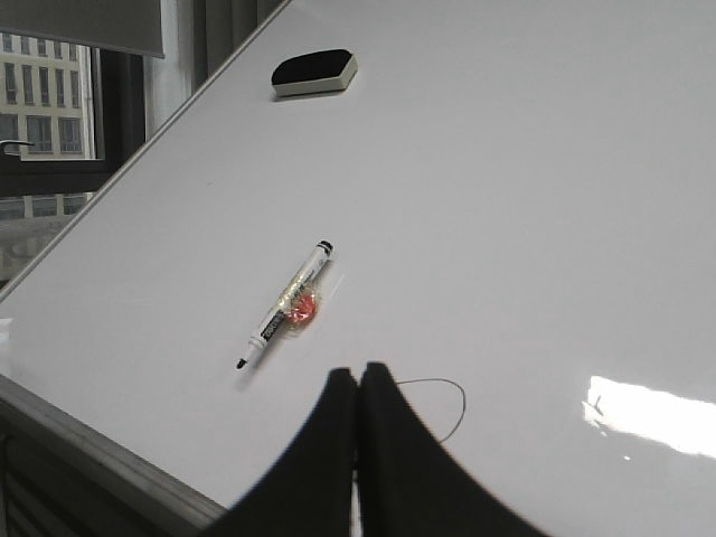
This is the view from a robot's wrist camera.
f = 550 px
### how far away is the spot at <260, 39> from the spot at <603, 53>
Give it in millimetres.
554 millimetres.

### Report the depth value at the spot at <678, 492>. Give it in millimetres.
303 millimetres.

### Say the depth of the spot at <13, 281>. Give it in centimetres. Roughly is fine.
69 centimetres.

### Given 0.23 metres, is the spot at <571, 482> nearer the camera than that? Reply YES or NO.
NO.

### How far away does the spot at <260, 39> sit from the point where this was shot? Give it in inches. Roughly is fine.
35 inches.

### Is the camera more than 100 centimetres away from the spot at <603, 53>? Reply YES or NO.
NO.

